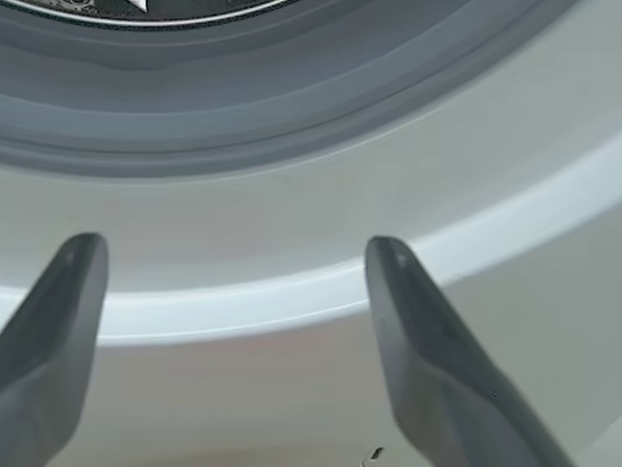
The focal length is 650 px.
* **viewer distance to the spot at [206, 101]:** 0.207 metres
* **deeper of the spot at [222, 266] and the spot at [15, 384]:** The spot at [222, 266]
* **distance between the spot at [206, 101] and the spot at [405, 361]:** 0.144 metres
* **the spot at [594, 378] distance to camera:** 0.370 metres
